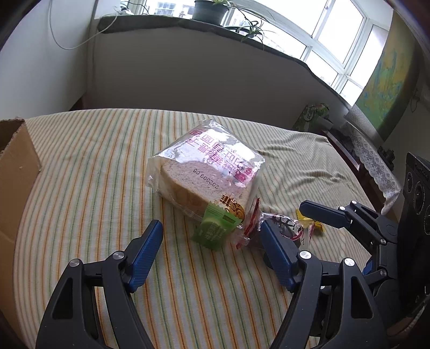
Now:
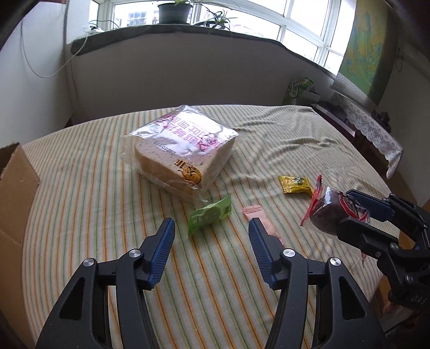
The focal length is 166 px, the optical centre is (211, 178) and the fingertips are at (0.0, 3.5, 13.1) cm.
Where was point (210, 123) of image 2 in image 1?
[242, 147]
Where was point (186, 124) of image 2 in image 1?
[220, 147]
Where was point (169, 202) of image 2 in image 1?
[194, 229]
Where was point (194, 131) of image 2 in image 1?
[230, 157]
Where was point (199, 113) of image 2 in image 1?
[228, 132]
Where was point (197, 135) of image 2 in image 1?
[233, 162]
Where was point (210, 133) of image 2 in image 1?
[244, 160]
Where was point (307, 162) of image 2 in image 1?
[320, 197]
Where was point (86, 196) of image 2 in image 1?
[97, 202]
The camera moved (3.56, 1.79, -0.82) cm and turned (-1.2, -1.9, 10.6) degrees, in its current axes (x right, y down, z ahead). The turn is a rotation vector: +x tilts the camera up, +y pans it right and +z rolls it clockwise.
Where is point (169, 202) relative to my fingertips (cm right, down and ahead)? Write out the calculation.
Match in image 1: (194, 229)
Lens distortion: small
Corrected for the turn = (194, 229) rotated by (1.2, 1.9, -10.6) degrees = (209, 227)
Shift in x = 209 − 169 = 40 px
Pixels from centre = 209 − 211 = -2 px
Depth = (focal length × move right − pixels from centre × move ahead) / shift = (166 × 3.56 − (-2) × (-0.82)) / 40 = (590.96 − 1.64) / 40 = 589.32 / 40 = 14.7 cm
Right of the camera ≈ -3.9 cm
Down from the camera ≈ 2.2 cm
Offset = (right, down, depth) − fingertips = (-3.9, 2.2, 14.7) − (0.0, 3.5, 13.1) = (-3.9, -1.3, 1.6) cm
Between the fingers? no
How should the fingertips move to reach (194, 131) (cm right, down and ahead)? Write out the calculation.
Match in image 1: (230, 157)
Lens distortion: small
Corrected for the turn = (230, 157) rotated by (1.2, 1.9, -10.6) degrees = (231, 150)
Shift in x = 231 − 194 = 37 px
Pixels from centre = 231 − 211 = 20 px
Depth = (focal length × move right − pixels from centre × move ahead) / shift = (166 × 3.56 − 20 × (-0.82)) / 37 = (590.96 − (-16.4)) / 37 = 607.36 / 37 = 16.4 cm
Right of the camera ≈ -1.8 cm
Down from the camera ≈ -4.8 cm
Offset = (right, down, depth) − fingertips = (-1.8, -4.8, 16.4) − (0.0, 3.5, 13.1) = (-1.8, -8.3, 3.3) cm
Between the fingers? no
